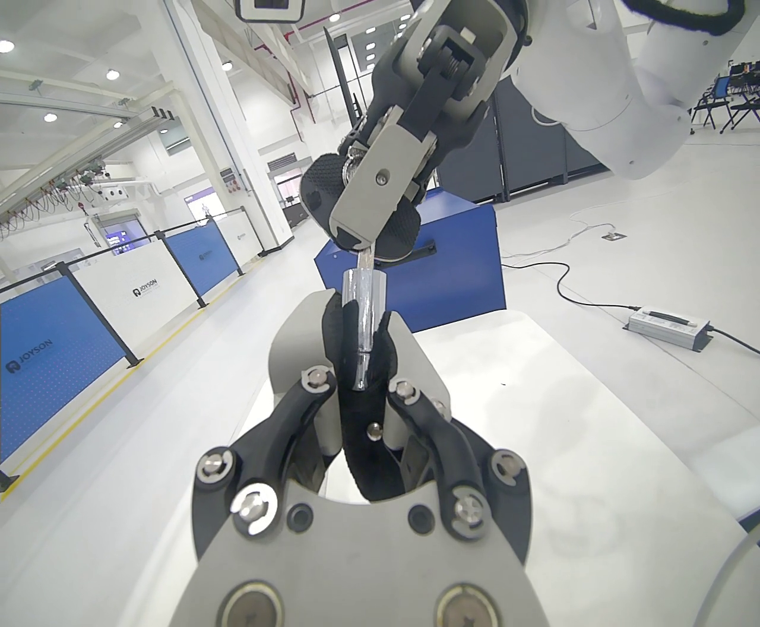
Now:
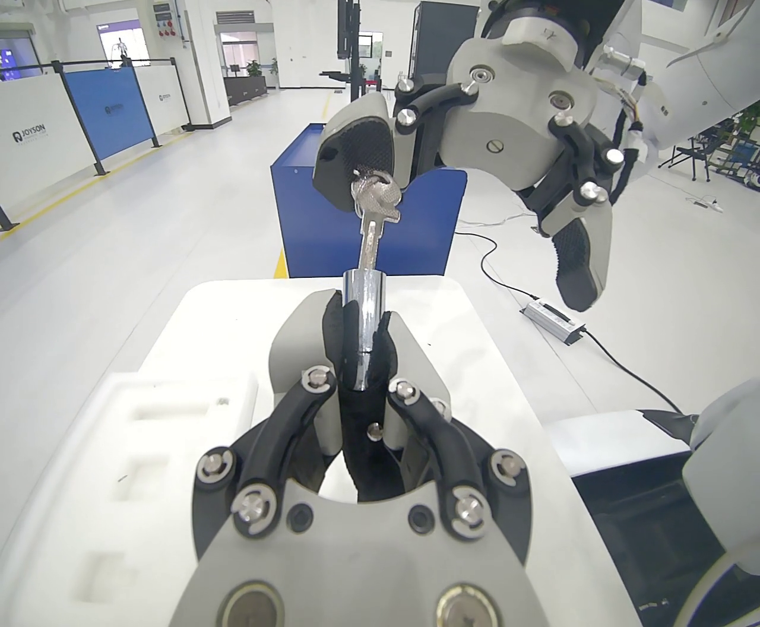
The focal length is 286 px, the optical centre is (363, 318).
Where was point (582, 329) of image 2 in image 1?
[708, 328]
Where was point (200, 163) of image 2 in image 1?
[275, 278]
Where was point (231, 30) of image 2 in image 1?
[281, 172]
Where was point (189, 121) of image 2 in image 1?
[262, 249]
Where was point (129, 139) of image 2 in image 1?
[220, 274]
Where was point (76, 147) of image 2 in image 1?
[182, 290]
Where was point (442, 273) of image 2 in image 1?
[503, 307]
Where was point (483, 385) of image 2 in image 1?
[582, 416]
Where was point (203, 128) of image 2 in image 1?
[274, 251]
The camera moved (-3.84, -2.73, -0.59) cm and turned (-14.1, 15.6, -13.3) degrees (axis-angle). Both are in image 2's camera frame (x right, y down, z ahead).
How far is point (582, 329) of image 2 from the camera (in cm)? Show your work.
Same point in image 1: (708, 328)
Lens distortion: too large to triangulate
Depth by eye ≈ 134.8 cm
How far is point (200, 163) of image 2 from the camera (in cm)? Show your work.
Same point in image 1: (275, 278)
Lens distortion: small
Without the rotation = (275, 278) rotated by (14.1, -15.6, 13.3) degrees = (192, 156)
Shift in x = 192 − 200 = -8 px, too small to triangulate
Depth by eye ≈ 345.0 cm
